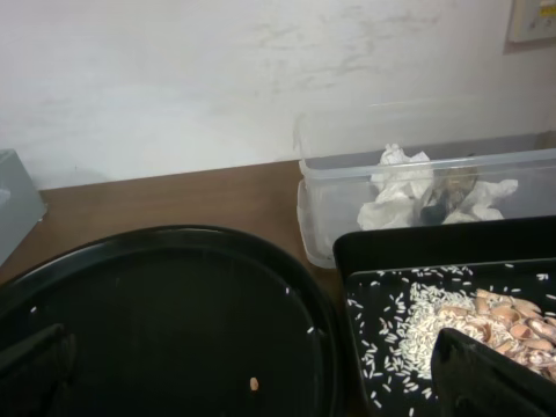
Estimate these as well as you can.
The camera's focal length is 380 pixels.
What distance separates the spot at [504, 275] from the camera (centimetres)?
Answer:
34.4
what depth is the spot at [92, 175] at
Use centimetres.
Answer:
62.8
Give an estimate of the distance between the spot at [285, 387] and the spot at [504, 275]. Use centimetres.
Answer:
22.0
What depth would a depth sensor at the camera report for the spot at [285, 387] (centimetres)?
Answer:
26.6
From where this photo was taken, how far away is the spot at [414, 119] (centimetres)?
Answer:
55.9
Please tell me the depth of the spot at [182, 316] as seen from the camera. Use centimetres.
Answer:
33.5
For this image, determine the depth of the spot at [377, 283]. Use centimetres.
Answer:
34.9
Report the depth value at the spot at [102, 380]. Use centimetres.
Answer:
28.3
